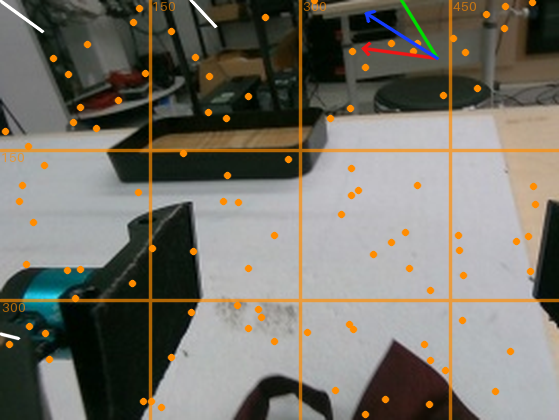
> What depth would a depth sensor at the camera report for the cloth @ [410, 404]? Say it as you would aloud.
six inches
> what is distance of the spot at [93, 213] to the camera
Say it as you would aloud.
sixteen inches
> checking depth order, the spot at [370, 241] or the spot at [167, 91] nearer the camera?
the spot at [370, 241]
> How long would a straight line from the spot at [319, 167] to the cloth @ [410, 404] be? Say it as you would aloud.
ten inches
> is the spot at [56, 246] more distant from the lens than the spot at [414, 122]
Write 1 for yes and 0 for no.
0
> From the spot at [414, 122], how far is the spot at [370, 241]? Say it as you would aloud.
eight inches
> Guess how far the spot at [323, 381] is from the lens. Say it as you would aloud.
eight inches
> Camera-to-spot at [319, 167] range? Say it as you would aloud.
sixteen inches
